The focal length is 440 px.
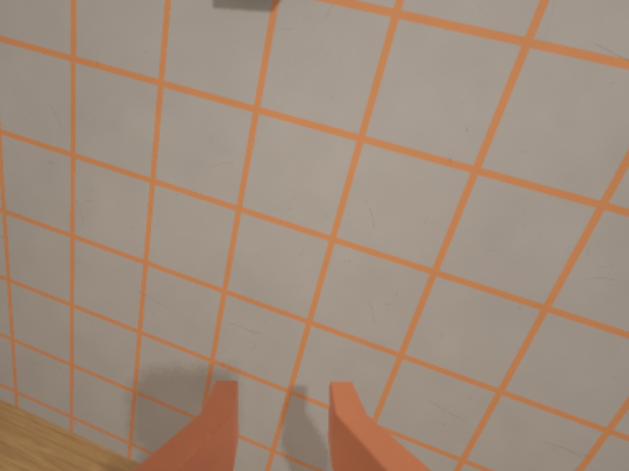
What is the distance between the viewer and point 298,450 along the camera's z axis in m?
0.270

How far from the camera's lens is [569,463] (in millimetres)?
227

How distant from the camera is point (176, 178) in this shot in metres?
0.226

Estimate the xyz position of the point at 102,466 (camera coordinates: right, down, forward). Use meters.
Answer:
(-0.240, 0.262, 0.482)

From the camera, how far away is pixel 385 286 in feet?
0.717

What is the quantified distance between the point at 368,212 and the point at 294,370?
10.4 centimetres

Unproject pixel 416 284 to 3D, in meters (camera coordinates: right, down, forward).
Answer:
(0.048, 0.024, 0.214)

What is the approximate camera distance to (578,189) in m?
0.183

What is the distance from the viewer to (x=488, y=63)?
0.176 metres

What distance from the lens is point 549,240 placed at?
19.3 cm

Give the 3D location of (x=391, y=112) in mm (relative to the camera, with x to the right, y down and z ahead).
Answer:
(32, -52, 190)

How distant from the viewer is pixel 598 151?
0.177 metres

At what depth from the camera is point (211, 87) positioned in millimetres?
206
